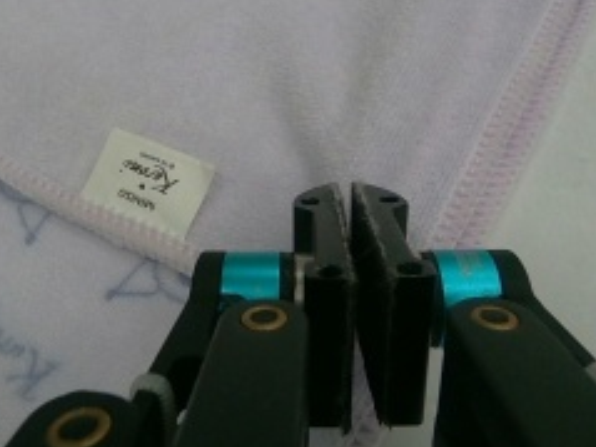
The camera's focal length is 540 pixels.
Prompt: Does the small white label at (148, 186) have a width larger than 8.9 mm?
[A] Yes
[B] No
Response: A

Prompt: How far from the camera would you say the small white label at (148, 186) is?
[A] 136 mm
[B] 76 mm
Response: A

